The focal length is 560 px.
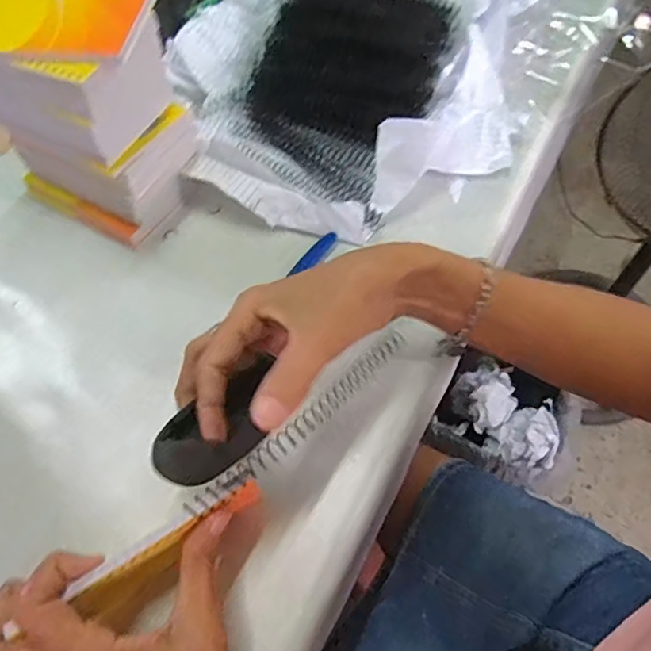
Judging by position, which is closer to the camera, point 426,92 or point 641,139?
point 426,92

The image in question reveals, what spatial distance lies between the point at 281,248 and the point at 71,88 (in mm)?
182

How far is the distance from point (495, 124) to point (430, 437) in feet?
1.618

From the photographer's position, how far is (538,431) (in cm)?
82.6

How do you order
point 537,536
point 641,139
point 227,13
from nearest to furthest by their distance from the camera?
1. point 537,536
2. point 227,13
3. point 641,139

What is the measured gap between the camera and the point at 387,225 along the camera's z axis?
450 mm

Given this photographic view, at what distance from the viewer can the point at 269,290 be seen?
0.302 metres

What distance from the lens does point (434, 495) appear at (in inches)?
21.53

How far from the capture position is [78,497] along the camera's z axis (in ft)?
1.180

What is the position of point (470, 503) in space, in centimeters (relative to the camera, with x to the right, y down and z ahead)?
(13.5, 16.6, 51.6)

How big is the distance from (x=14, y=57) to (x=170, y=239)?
161 mm

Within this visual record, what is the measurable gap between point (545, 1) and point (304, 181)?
1.038 ft

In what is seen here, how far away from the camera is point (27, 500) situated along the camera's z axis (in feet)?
1.185

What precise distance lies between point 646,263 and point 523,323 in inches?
24.22

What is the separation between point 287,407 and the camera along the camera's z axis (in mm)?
263

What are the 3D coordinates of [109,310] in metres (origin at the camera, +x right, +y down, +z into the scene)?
(-0.168, -0.012, 0.431)

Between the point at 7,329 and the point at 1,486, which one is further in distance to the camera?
the point at 7,329

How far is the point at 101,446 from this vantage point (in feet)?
1.242

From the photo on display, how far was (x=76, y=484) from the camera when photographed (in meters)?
0.365

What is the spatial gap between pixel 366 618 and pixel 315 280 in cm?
36.6

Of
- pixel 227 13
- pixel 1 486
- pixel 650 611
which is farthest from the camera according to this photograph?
pixel 227 13

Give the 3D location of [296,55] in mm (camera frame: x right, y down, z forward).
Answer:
(-27, -252, 525)

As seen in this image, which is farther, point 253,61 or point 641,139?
point 641,139
